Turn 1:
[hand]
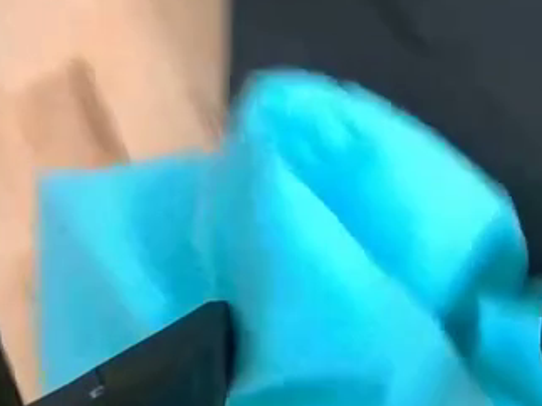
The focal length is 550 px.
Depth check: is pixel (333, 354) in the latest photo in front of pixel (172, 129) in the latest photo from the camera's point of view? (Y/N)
Y
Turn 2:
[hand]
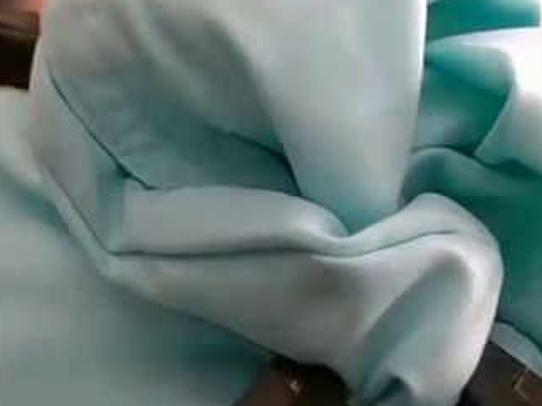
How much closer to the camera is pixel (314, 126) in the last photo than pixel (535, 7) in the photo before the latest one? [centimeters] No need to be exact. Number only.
9
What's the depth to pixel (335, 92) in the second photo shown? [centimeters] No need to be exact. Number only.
9
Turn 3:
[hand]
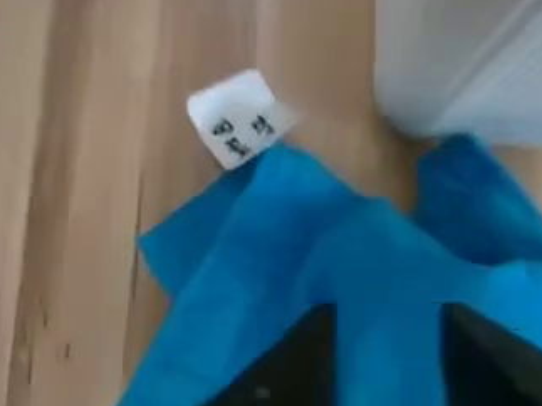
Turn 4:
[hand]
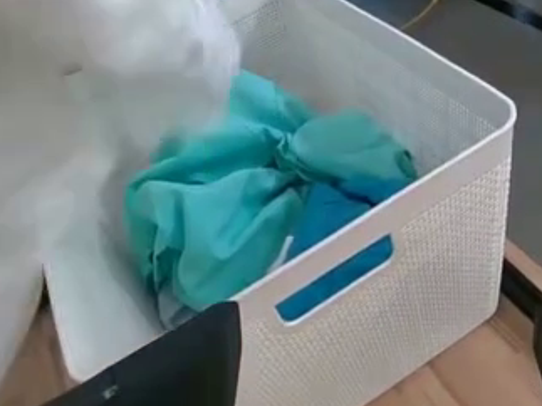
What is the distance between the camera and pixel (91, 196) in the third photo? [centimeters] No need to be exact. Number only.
24
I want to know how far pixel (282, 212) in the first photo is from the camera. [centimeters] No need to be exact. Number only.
11
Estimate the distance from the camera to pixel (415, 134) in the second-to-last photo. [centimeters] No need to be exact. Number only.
24
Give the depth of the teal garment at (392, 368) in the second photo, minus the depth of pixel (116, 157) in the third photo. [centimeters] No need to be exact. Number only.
-17
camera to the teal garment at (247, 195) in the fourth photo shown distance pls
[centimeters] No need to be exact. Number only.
46
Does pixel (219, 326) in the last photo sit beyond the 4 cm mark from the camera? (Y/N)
Y
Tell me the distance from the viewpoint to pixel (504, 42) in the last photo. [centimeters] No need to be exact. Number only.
222
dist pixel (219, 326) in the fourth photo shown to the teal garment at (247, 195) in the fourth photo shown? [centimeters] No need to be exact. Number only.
37
